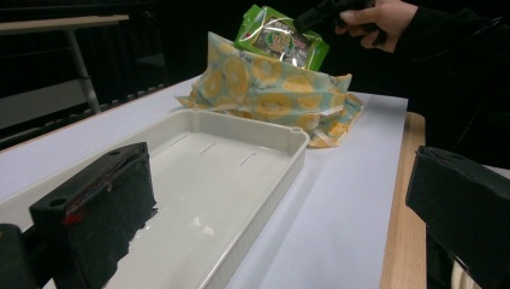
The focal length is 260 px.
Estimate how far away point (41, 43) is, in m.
1.669
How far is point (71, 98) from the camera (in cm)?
164.4
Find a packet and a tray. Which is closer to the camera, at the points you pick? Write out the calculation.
Packet: at (268, 37), depth ≈ 42.4 cm
Tray: at (227, 159), depth ≈ 33.9 cm
Compare the depths: 33.9 < 42.4
Closer to the camera: tray
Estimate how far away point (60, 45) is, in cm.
173.7
